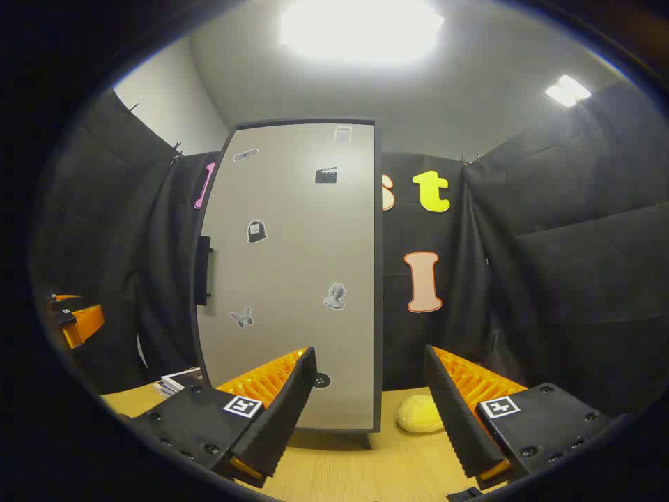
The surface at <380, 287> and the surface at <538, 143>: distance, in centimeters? About 80.4 cm
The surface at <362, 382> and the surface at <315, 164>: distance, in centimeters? About 51.2 cm
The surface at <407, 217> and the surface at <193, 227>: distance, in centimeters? About 114.8 cm
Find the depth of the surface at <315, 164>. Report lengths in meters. About 0.449 m
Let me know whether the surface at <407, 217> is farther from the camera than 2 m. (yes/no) No
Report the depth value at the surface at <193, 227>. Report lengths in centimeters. About 102.0 cm
